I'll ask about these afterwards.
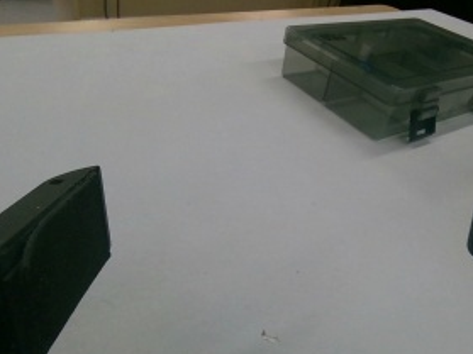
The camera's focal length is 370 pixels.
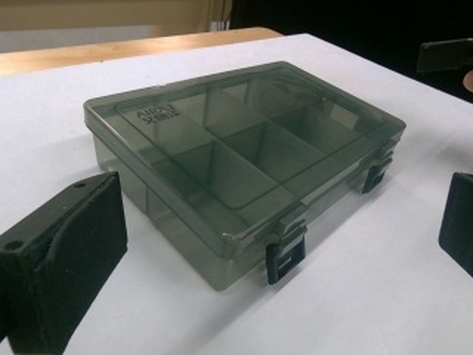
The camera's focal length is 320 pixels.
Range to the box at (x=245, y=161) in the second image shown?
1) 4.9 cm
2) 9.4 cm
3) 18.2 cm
3) 18.2 cm
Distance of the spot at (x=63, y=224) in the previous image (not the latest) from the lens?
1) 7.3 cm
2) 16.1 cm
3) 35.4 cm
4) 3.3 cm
1) 7.3 cm
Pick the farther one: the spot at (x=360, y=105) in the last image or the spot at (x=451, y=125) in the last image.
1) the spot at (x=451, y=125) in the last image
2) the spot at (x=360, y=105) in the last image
1) the spot at (x=451, y=125) in the last image
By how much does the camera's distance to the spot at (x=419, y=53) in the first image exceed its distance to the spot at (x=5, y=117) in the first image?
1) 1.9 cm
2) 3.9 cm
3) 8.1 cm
3) 8.1 cm
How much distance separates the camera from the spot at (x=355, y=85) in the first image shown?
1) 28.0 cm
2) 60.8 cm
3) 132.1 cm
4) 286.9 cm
1) 28.0 cm
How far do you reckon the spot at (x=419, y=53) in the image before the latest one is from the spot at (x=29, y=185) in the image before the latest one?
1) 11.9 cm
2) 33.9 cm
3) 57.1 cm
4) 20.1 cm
2) 33.9 cm
